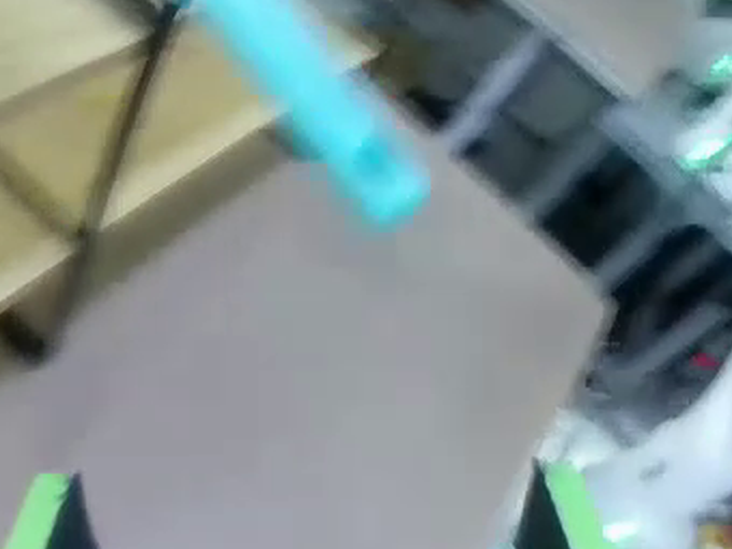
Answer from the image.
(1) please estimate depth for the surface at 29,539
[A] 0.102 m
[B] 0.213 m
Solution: [A] 0.102 m
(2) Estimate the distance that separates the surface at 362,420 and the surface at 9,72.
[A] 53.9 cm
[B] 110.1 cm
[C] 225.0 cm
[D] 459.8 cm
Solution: [A] 53.9 cm
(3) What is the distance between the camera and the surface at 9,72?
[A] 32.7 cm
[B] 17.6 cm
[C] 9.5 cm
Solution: [A] 32.7 cm
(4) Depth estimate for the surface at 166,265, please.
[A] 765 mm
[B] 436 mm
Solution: [A] 765 mm
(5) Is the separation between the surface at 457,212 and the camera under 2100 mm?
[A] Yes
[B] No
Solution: [A] Yes
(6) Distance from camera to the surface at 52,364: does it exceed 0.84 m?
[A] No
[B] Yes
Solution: [A] No
